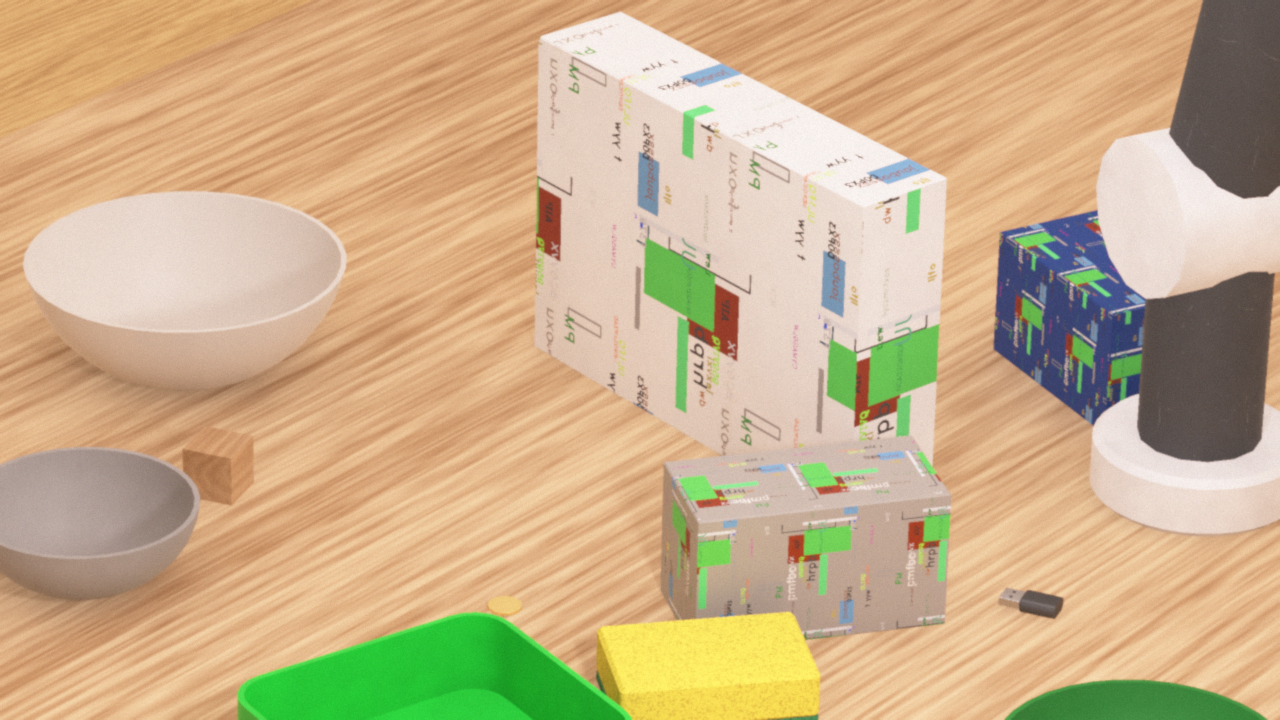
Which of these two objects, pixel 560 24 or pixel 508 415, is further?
pixel 560 24

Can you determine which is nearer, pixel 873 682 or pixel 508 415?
pixel 873 682

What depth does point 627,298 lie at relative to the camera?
3171 millimetres

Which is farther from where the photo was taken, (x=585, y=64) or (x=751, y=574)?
(x=585, y=64)

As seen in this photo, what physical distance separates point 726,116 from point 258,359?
0.304m

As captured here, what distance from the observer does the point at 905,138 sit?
3.523 meters

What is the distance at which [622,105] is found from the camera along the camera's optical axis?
312.4 cm

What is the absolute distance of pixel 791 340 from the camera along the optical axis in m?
3.061

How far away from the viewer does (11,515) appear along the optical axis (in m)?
3.024

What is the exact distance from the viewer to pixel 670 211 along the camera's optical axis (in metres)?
3.116

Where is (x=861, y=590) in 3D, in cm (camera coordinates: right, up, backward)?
(11.6, -12.0, -295.5)

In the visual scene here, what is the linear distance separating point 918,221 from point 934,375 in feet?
0.325

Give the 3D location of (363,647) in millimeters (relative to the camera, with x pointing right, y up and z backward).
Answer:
(-139, -145, -2853)

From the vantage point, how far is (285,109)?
3.542 meters

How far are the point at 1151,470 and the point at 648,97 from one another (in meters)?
0.342

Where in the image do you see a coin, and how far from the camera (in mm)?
[504,605], 2983 mm

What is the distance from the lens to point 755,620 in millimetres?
2916

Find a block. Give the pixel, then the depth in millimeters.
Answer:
(220, 464), 3070 millimeters

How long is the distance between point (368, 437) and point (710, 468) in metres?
0.268
